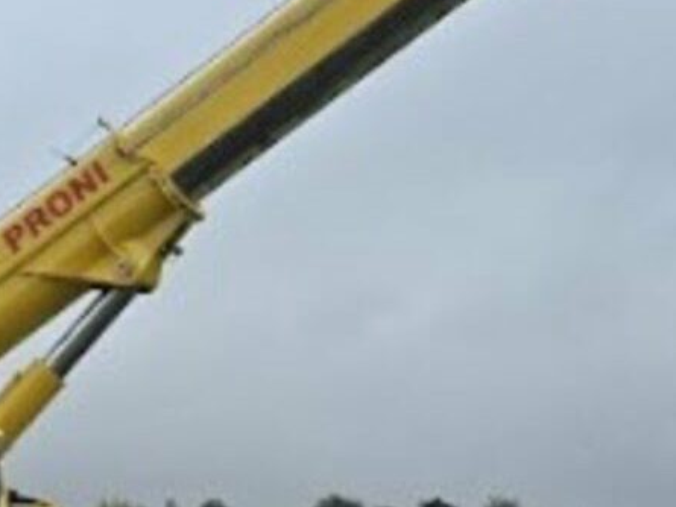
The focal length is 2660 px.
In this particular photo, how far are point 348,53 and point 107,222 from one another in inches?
91.3

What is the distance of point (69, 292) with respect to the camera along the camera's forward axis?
824 inches

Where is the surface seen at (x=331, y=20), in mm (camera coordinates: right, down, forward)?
(-48, -1787, 20399)

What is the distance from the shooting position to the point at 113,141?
68.1 ft

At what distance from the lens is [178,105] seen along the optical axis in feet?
68.1

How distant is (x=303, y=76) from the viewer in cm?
2048

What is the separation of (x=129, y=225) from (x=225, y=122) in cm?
112

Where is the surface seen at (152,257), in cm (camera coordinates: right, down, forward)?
(-147, 3, 2096)

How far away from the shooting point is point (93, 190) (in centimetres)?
2083

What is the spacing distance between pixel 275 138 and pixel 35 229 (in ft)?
6.64

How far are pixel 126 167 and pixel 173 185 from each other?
1.31 feet

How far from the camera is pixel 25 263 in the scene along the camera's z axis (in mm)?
20727

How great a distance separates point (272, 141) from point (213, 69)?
763mm

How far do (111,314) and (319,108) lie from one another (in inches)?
92.8

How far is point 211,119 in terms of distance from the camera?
20669mm

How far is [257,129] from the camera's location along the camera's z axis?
20.7 m

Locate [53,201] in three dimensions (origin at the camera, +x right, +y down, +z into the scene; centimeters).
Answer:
(-224, -41, 2085)

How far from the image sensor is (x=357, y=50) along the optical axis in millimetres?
20496
